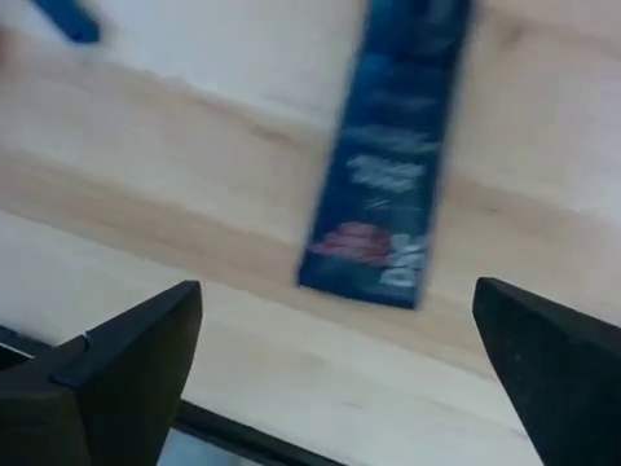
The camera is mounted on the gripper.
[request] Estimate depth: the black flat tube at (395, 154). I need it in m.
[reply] Maybe 0.117 m.
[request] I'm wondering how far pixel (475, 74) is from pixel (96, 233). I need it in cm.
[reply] Approximately 15.5 cm.
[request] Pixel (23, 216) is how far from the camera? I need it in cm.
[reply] Close to 18.0 cm.
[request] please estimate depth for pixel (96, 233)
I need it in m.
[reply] It's 0.175 m away.
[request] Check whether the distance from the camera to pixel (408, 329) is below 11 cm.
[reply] No.
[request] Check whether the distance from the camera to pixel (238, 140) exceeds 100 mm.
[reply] Yes.
